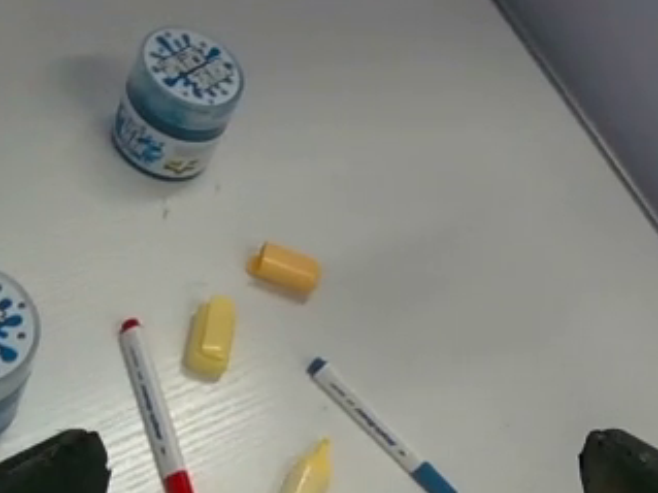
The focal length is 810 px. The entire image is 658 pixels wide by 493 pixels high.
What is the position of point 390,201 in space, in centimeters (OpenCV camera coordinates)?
(4.7, -3.3, 61.5)

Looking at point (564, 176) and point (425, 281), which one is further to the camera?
point (564, 176)

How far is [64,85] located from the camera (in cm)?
53.7

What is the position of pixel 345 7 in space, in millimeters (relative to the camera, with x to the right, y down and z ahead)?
(15, -202, 723)

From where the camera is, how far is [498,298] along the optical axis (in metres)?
0.61

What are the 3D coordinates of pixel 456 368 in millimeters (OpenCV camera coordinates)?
(89, 85, 553)

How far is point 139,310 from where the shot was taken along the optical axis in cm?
47.0

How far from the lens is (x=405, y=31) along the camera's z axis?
745 millimetres

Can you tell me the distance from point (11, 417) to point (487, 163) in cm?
44.6

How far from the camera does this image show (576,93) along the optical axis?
870 mm

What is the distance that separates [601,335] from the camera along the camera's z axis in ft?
2.10

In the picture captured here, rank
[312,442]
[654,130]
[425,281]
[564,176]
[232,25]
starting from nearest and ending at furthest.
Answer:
[312,442]
[425,281]
[232,25]
[564,176]
[654,130]

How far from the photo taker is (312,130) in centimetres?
61.8

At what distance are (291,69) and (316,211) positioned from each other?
0.13 metres

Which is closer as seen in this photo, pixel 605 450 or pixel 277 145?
pixel 605 450

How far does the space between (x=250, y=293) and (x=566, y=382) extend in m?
0.25

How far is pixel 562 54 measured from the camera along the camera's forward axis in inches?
34.50

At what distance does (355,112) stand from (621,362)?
11.49 inches

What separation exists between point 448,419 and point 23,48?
36.2 centimetres

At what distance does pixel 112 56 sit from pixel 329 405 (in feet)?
0.91

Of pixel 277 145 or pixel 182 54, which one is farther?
pixel 277 145

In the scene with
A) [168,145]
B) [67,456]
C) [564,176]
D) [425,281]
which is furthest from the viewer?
[564,176]

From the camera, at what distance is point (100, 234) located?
0.49 meters
